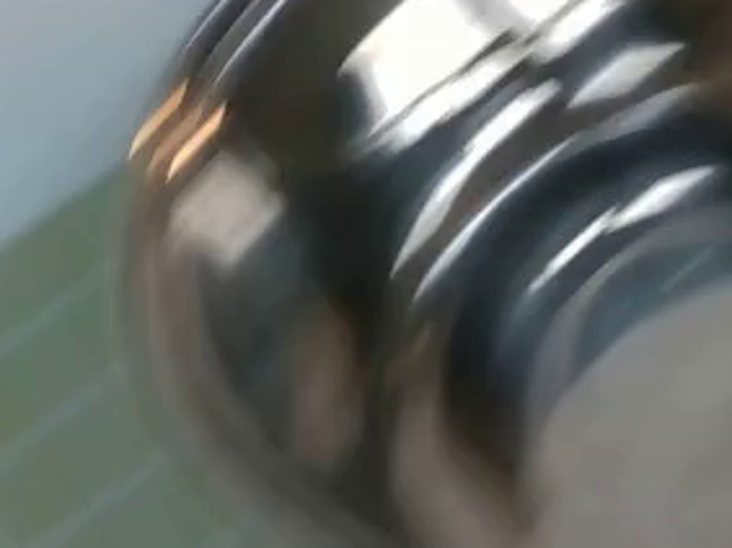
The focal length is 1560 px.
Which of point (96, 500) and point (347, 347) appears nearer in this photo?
point (347, 347)

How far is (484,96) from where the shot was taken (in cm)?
46.5

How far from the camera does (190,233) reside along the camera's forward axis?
38.9cm

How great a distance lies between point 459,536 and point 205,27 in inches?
6.06

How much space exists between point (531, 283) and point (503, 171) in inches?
1.41

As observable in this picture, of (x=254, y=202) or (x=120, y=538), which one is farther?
(x=120, y=538)

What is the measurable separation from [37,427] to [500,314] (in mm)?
169

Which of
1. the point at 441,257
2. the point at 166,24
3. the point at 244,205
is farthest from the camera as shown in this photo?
the point at 166,24

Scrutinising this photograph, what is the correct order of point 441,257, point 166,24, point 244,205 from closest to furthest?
point 244,205, point 441,257, point 166,24

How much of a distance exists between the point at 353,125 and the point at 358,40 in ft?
0.081

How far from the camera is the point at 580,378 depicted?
45.8cm

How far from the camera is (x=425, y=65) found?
1.476 feet

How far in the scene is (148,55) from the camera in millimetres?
572

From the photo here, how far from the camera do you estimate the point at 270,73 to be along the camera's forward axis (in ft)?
1.367

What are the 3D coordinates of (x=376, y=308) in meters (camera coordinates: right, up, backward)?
(0.003, -0.010, -0.456)

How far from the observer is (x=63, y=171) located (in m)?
0.594

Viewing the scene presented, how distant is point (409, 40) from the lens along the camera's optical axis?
0.443 meters

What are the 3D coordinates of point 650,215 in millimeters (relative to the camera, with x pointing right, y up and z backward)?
(87, 18, -474)

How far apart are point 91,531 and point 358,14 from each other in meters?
0.191

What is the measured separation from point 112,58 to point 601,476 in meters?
0.244

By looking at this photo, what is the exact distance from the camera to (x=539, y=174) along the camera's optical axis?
0.483m

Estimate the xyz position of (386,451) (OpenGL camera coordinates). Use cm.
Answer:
(0.6, -4.9, -43.6)
